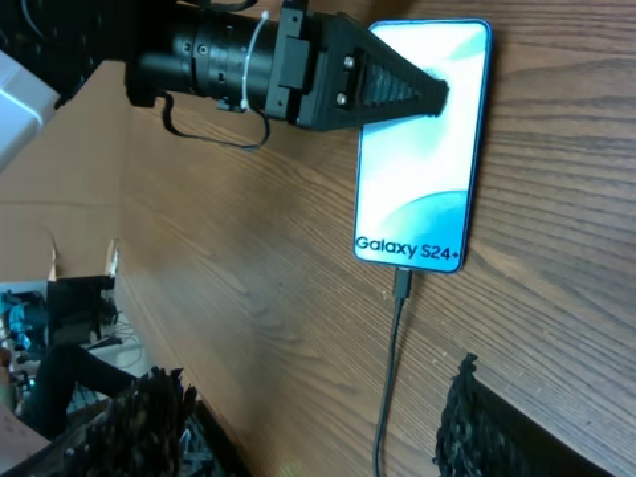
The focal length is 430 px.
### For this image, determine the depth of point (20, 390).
about 196 cm

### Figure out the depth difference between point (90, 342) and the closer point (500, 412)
about 327 cm

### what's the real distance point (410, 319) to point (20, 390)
about 227 cm

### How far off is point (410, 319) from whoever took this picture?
about 32 cm

